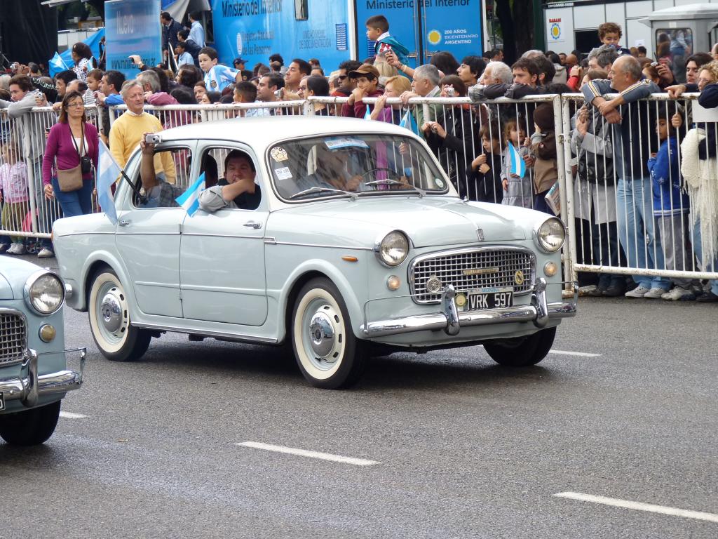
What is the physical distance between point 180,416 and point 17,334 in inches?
59.1

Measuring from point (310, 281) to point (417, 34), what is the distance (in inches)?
578

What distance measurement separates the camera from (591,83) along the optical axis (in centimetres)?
1227

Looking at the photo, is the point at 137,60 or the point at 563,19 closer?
the point at 137,60

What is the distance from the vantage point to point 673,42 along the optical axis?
2319cm

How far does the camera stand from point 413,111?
535 inches

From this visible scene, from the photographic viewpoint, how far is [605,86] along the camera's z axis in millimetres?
12367

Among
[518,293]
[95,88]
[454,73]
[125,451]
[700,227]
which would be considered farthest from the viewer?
[95,88]

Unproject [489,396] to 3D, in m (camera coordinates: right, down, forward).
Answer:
(0.80, 0.78, 8.44)

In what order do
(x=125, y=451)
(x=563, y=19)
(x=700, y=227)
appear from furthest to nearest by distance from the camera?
(x=563, y=19), (x=700, y=227), (x=125, y=451)

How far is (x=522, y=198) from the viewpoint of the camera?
42.8 ft

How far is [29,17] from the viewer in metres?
33.5

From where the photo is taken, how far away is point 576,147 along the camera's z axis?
41.7 ft

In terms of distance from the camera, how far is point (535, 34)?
28578 mm

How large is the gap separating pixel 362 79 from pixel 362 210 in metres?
5.12

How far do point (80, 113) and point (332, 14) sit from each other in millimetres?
8334

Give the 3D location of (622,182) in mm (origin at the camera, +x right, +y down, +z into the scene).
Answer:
(2379, -789, 12398)

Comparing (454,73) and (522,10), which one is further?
(522,10)

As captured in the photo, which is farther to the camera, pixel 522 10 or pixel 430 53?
pixel 522 10

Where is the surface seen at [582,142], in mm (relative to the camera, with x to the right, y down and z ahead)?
(2042, -1157, 12547)

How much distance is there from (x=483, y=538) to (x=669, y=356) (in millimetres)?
4519

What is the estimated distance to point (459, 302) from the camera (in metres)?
8.66

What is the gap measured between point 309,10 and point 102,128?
22.9ft
